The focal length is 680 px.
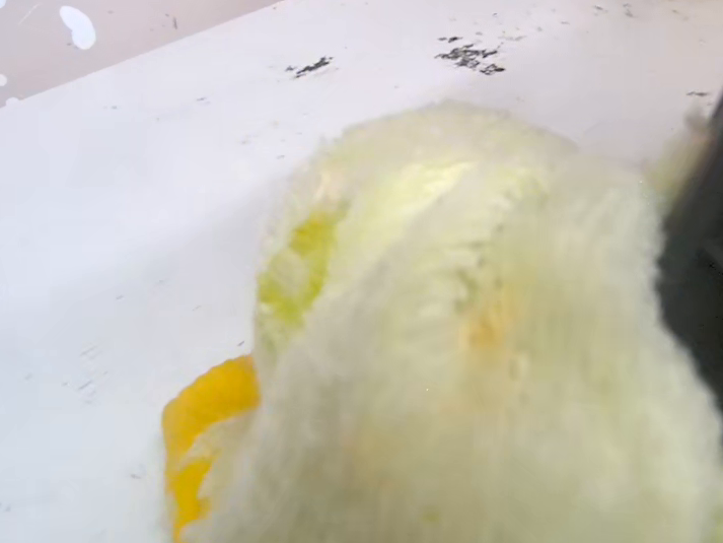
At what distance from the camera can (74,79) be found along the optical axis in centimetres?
48.8

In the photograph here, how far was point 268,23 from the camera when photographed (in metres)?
0.480

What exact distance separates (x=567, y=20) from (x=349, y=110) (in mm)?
146

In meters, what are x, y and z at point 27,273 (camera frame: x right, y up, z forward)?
(-0.125, 0.000, 0.276)

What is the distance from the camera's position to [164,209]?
29.5 cm

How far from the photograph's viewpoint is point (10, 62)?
1.523ft

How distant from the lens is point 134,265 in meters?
0.266

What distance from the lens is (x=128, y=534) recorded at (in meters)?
0.172

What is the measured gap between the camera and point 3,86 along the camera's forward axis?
1.529 feet

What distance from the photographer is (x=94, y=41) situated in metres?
0.489

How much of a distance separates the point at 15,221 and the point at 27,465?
14.6 centimetres

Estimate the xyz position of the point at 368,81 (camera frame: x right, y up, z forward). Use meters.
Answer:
(0.005, 0.096, 0.362)

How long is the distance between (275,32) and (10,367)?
0.963 feet

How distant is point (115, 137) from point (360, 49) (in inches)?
5.72

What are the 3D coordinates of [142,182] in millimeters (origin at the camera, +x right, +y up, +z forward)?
(-97, 39, 320)

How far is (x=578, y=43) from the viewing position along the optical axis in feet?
1.156
